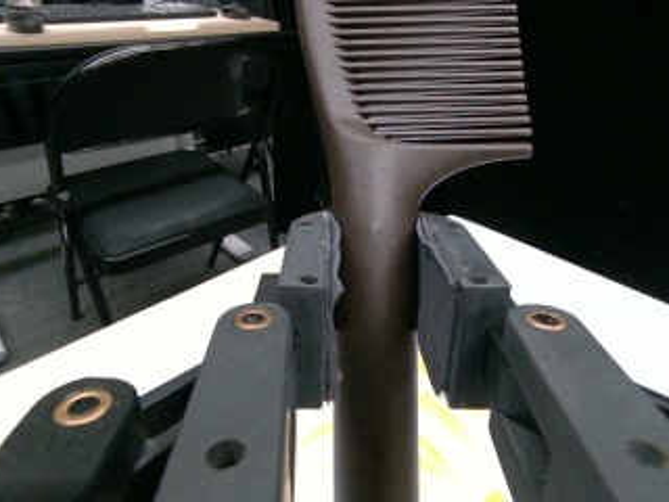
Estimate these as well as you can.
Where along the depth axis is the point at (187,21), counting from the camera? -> About 112.3 cm.
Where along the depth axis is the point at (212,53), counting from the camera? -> About 77.8 cm.
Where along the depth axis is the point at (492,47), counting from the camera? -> About 10.7 cm.
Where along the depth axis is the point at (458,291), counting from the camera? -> About 7.9 cm.
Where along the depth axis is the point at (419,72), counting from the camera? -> About 10.6 cm.
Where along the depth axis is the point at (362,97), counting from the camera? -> About 10.6 cm.
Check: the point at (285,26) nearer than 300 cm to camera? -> Yes.
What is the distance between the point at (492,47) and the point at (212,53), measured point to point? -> About 77.2 cm.
